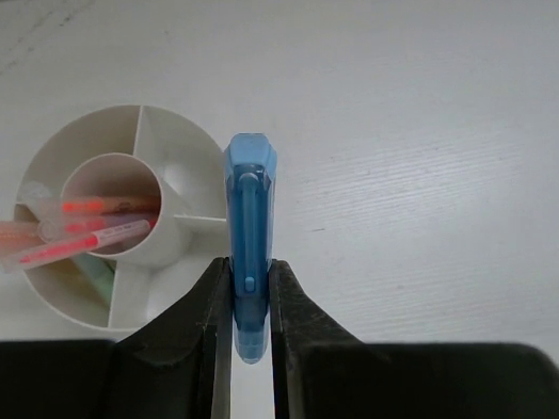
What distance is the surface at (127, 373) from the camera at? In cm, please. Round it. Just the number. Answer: 4
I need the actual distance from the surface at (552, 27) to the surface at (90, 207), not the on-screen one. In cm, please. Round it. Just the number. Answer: 43
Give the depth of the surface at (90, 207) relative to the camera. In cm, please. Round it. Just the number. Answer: 25
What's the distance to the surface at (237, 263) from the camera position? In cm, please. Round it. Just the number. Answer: 12
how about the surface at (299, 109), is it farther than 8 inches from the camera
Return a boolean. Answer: true
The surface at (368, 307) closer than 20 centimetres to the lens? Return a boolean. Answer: false
